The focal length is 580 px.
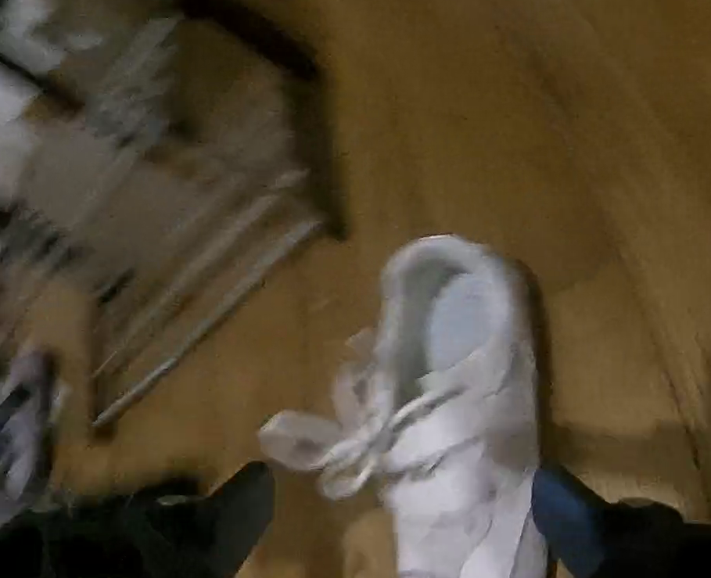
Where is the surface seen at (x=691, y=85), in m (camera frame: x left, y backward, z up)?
(-0.233, -0.350, 0.150)

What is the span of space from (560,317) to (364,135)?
0.287 m

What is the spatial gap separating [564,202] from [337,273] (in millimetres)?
204

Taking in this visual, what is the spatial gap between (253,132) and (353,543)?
500 millimetres

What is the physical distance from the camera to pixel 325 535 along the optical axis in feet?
1.325

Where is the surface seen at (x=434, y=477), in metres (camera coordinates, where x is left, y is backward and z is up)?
(-0.043, -0.314, -0.105)

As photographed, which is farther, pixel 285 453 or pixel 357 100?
pixel 357 100

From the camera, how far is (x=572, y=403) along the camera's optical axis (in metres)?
0.326

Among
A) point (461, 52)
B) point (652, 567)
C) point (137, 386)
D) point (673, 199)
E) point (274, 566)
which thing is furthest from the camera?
point (137, 386)

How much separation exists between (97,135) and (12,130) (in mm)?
1495

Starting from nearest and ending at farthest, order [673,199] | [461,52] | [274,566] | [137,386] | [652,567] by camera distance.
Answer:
1. [652,567]
2. [673,199]
3. [274,566]
4. [461,52]
5. [137,386]

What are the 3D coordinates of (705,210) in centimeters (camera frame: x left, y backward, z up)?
(-21.4, -31.4, 5.2)

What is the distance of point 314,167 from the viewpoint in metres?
0.584

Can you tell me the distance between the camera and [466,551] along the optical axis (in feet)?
0.961

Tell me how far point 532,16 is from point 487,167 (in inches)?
6.68

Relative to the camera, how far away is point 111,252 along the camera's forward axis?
0.784 metres

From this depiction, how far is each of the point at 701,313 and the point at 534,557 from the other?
167 millimetres

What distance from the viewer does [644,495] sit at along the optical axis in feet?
0.903

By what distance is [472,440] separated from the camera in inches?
12.14

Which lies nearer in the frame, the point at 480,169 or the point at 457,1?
the point at 480,169

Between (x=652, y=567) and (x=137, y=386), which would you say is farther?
(x=137, y=386)

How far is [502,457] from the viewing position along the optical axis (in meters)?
0.302

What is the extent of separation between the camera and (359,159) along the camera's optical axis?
54.6 cm
